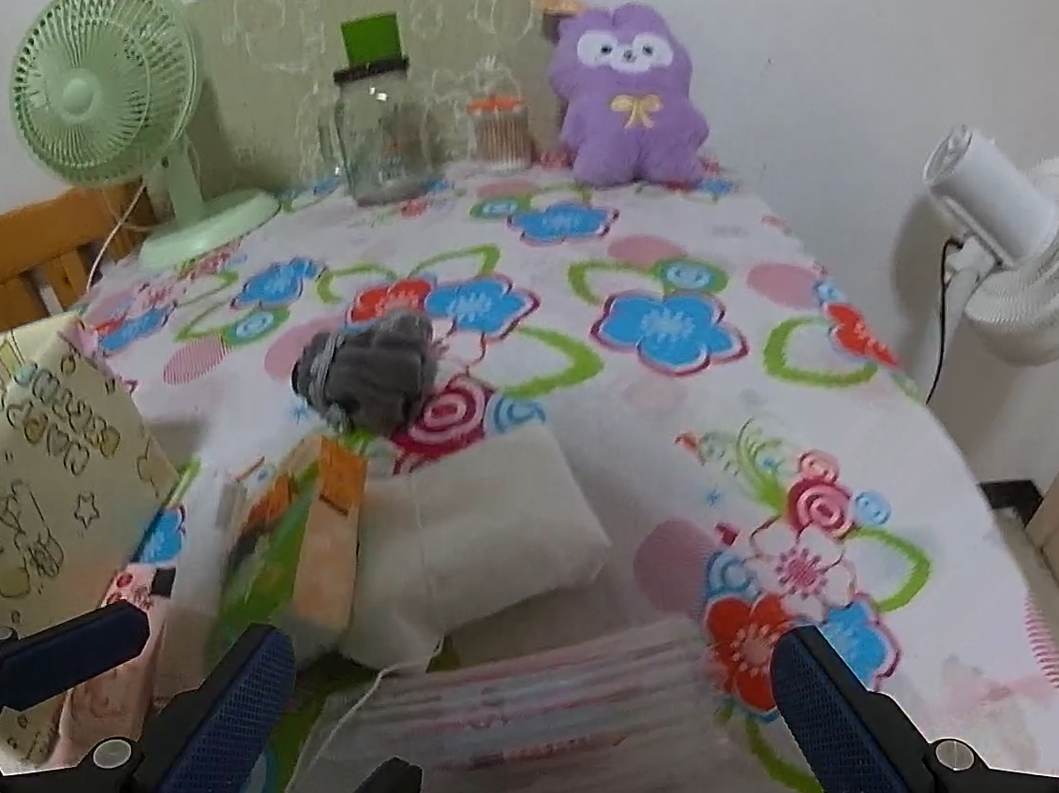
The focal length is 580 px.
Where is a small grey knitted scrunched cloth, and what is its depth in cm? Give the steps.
Position in the image: (372, 380)
Edge pixels: (354, 329), (384, 436)
Size in the image = √((384 - 354)² + (436 - 329)²) = 111 px
Actual size ≈ 5.0 cm
Distance = focal length · actual size / size in the image = 580 · 5.0 / 111 = 26.1 cm
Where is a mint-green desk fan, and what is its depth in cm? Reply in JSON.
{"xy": [106, 80], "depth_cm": 30.9}
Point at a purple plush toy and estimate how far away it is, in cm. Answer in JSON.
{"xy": [621, 72], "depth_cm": 43.4}
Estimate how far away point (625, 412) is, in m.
0.249
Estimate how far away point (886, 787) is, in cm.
6.2
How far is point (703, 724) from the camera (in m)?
0.150
